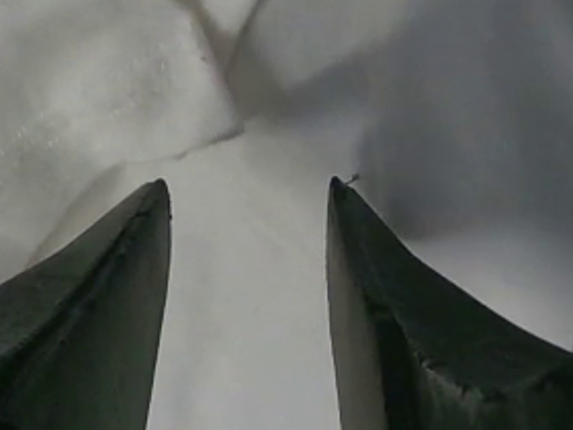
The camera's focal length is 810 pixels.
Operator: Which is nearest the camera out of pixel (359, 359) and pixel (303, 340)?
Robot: pixel (359, 359)
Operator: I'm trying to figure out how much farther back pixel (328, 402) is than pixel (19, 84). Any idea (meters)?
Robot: around 0.046 meters
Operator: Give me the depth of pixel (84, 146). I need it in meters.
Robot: around 0.170 meters
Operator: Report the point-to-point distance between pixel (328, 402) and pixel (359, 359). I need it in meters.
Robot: around 0.102 meters
